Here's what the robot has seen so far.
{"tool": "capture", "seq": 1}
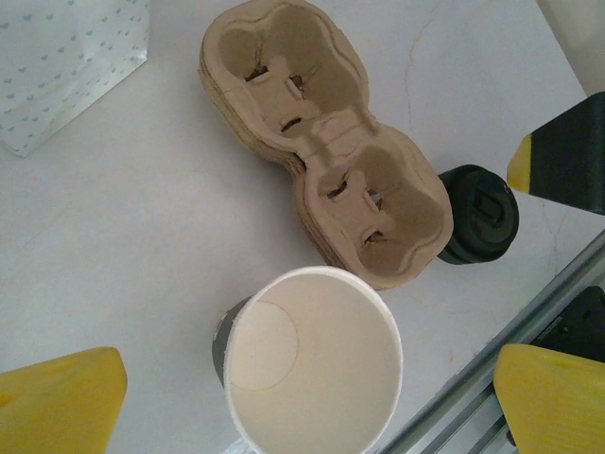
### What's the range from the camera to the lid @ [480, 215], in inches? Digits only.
12.4

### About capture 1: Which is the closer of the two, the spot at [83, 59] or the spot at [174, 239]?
spot at [83, 59]

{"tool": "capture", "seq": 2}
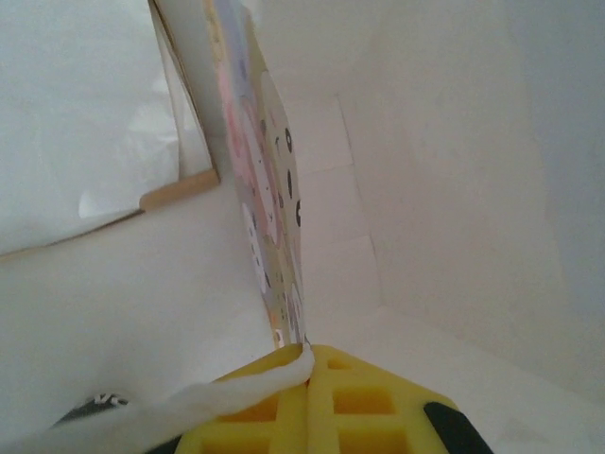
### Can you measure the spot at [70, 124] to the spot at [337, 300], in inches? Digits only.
10.8

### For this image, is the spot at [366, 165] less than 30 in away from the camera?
Yes.

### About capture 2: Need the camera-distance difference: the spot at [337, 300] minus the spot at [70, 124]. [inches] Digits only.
2.5

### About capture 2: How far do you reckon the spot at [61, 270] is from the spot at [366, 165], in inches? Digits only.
11.1

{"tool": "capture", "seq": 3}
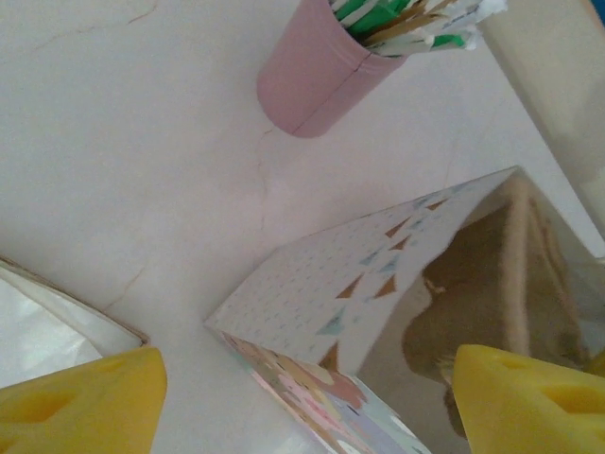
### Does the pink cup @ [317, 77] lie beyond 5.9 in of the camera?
Yes.

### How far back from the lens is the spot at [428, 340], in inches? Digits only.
4.8

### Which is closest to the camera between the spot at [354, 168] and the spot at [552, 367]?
spot at [552, 367]

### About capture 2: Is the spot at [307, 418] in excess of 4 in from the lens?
No.

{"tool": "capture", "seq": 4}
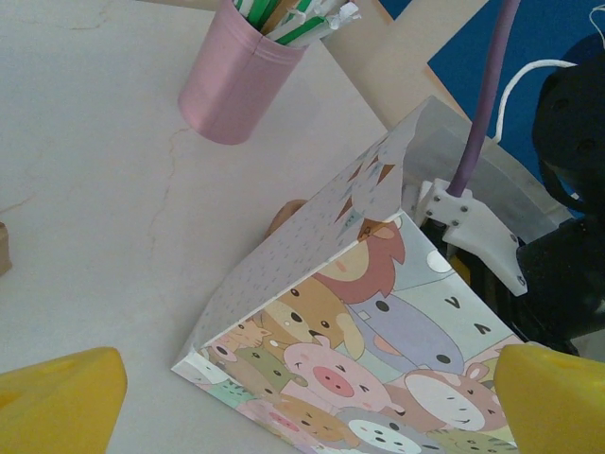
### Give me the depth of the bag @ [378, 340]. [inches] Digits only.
6.7

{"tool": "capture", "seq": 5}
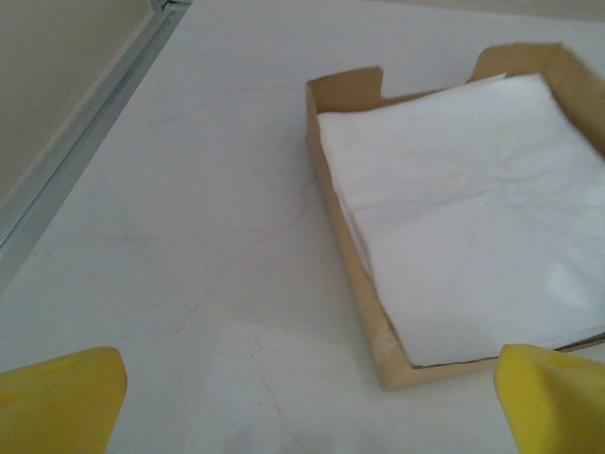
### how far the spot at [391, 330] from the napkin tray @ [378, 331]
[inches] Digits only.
0.8

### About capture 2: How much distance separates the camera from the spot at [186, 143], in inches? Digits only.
12.3

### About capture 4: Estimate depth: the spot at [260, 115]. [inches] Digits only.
18.6

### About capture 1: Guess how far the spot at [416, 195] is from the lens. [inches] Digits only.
11.0

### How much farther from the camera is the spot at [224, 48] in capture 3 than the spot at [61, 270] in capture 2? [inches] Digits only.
3.5

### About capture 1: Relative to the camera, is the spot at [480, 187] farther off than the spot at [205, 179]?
Yes.

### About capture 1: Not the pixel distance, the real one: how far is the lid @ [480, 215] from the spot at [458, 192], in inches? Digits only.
1.0

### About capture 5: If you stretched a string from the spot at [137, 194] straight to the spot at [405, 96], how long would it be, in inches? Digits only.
8.9

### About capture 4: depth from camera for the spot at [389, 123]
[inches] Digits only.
31.7

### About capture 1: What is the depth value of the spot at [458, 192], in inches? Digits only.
12.6

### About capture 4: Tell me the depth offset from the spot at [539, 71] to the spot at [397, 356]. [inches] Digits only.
-17.2

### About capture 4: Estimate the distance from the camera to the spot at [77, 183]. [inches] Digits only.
13.8

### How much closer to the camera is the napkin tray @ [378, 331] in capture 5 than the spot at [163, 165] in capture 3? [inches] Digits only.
6.6

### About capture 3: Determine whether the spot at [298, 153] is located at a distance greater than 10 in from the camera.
Yes.

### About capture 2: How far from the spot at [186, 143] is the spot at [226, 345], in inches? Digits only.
7.3

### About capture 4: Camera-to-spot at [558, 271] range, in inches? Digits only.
7.6

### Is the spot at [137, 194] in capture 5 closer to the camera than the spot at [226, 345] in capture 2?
Yes.

